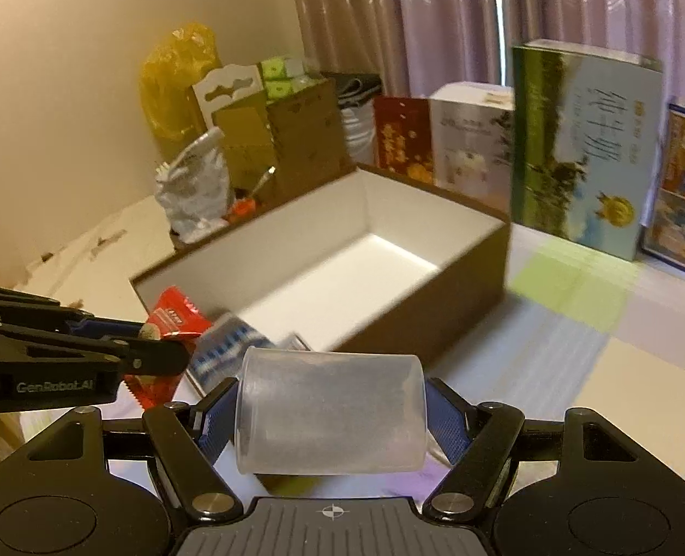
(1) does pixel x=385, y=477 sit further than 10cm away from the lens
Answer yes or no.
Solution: yes
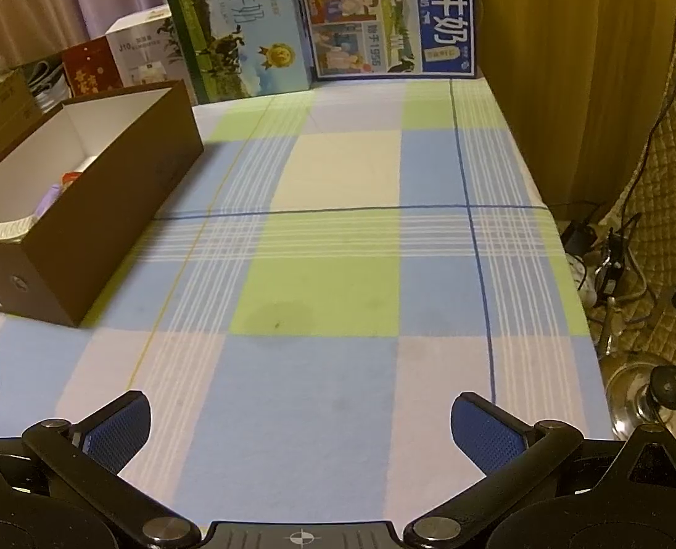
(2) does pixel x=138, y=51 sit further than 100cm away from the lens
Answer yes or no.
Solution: no
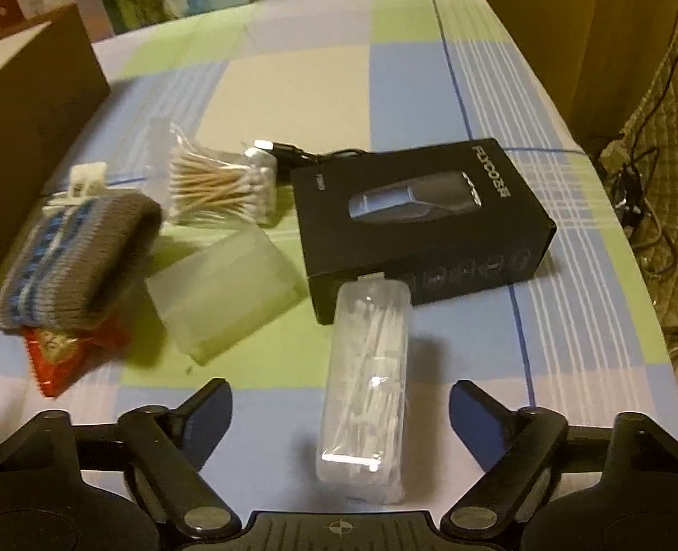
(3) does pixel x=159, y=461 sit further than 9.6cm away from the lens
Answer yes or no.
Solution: no
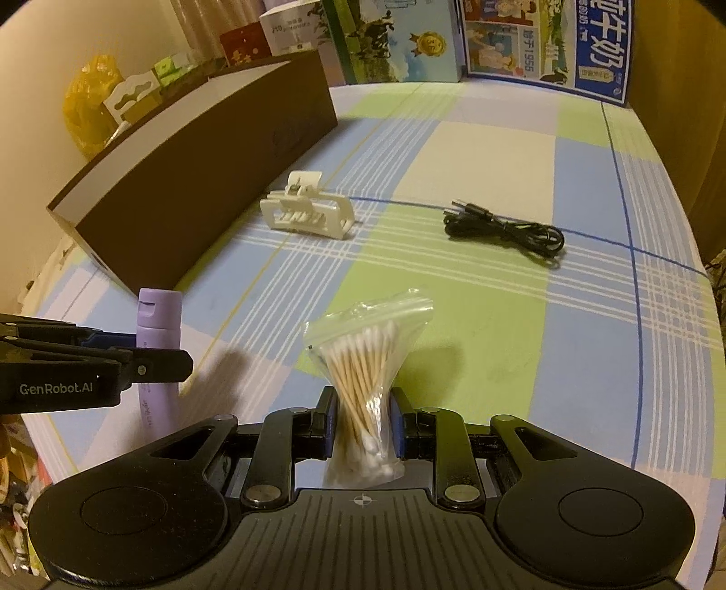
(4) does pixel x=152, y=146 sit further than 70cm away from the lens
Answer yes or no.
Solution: no
